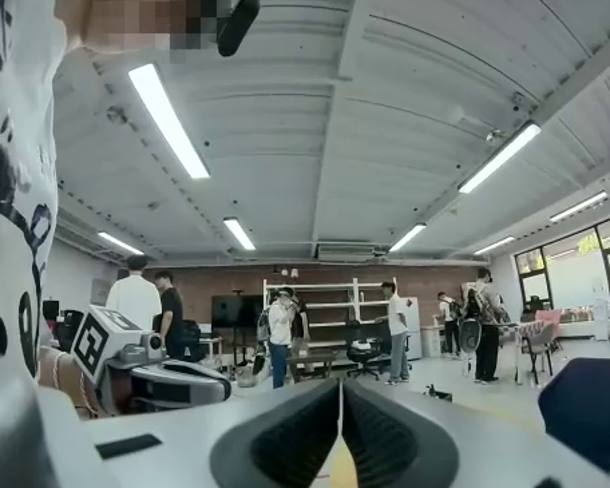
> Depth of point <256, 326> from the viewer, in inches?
Depth: 168.0 inches.
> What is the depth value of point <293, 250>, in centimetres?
I'd say 508.1 centimetres.
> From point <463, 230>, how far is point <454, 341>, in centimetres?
About 265.9 centimetres.
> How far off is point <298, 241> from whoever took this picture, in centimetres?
It's 477.1 centimetres away.
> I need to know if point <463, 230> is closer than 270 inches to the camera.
yes
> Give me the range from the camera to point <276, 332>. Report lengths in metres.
The camera is 2.448 metres from point <276, 332>.
